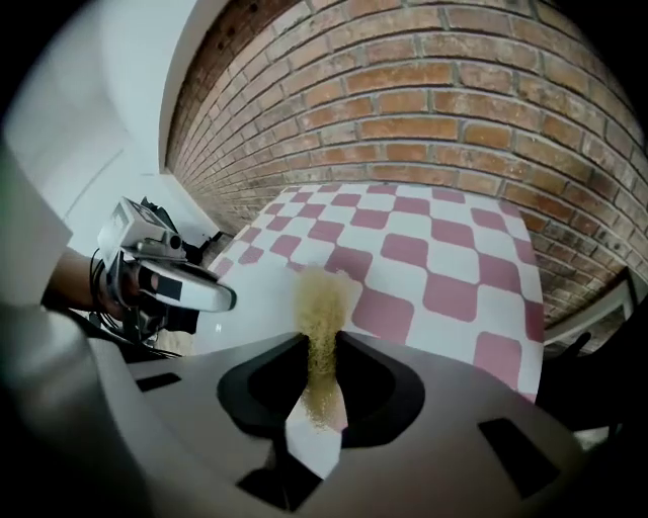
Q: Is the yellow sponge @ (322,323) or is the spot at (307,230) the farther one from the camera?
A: The spot at (307,230)
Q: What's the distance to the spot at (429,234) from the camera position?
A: About 25.8 centimeters
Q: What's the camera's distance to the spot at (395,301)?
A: About 21.1 centimeters
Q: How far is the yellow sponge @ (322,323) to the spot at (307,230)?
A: About 31.7 centimeters
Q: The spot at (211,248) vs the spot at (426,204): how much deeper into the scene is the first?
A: About 203.8 centimeters
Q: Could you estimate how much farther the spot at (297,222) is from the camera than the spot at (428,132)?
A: About 19.0 centimeters
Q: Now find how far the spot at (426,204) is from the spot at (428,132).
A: About 16.9 centimeters
